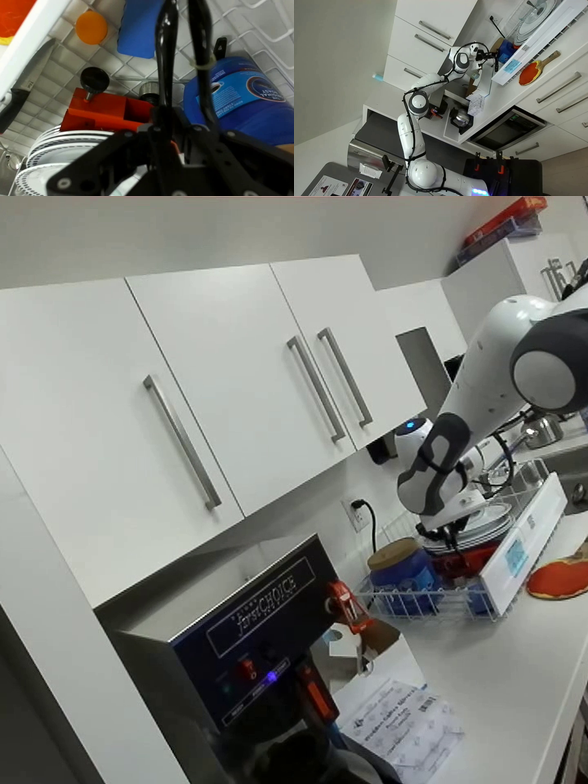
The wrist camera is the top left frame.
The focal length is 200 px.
- required jaw opening for the orange cap seen at (92, 27): 4.0 centimeters
- farther of the blue sheet seen at (141, 30) and the red block seen at (105, 108): the red block
